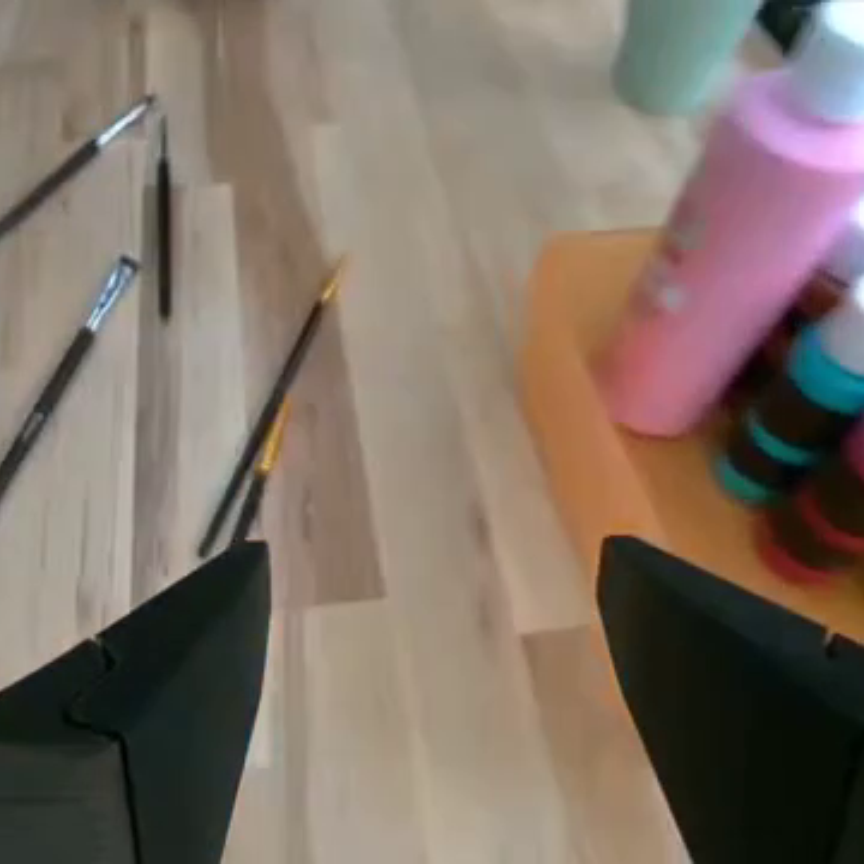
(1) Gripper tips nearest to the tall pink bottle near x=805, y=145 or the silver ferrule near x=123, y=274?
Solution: tall pink bottle
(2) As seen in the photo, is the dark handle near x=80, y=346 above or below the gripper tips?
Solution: above
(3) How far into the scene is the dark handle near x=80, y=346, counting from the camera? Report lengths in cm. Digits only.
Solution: 32
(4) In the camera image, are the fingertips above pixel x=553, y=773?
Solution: yes
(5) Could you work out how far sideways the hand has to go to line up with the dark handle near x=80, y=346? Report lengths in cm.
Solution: 13 left
